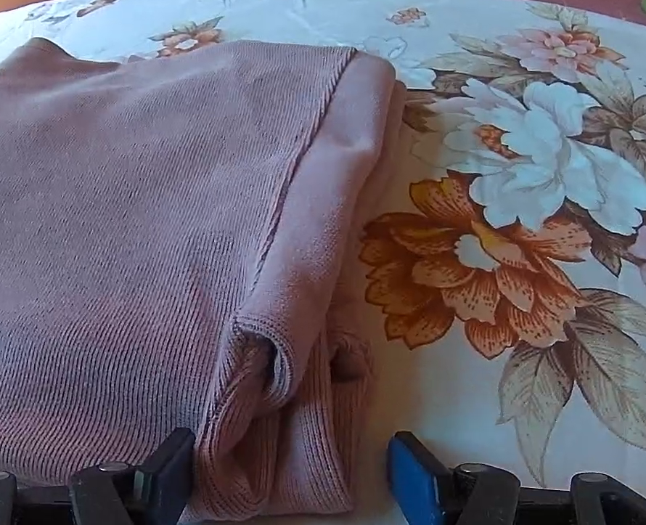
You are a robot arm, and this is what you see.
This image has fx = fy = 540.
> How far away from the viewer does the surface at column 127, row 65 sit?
I'd estimate 31.9 centimeters.
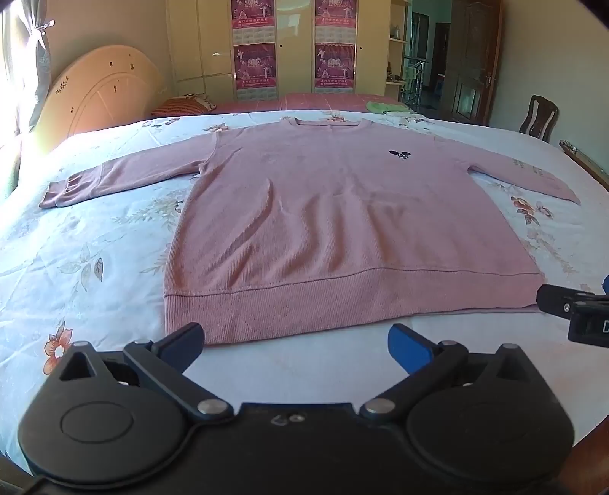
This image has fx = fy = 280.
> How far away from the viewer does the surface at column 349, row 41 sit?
I'd estimate 205.2 centimeters.
